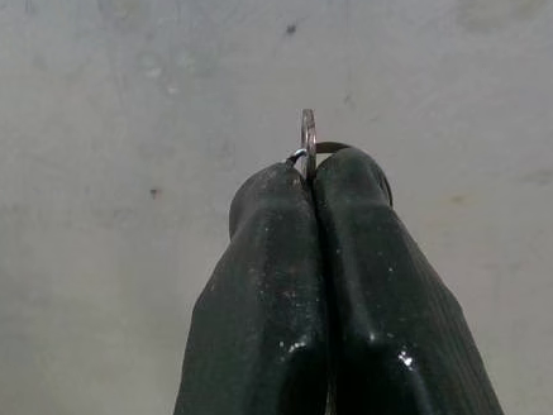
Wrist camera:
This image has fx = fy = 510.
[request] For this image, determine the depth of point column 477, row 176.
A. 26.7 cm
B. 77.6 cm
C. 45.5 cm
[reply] C.
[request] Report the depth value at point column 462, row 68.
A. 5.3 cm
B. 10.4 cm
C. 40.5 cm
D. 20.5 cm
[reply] C.
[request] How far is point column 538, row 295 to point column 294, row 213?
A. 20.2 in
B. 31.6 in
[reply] A.
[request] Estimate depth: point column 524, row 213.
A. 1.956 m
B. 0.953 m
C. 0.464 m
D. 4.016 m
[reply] C.
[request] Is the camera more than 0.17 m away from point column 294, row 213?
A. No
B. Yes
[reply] A.
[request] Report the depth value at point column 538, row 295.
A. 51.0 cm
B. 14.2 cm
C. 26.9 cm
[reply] A.
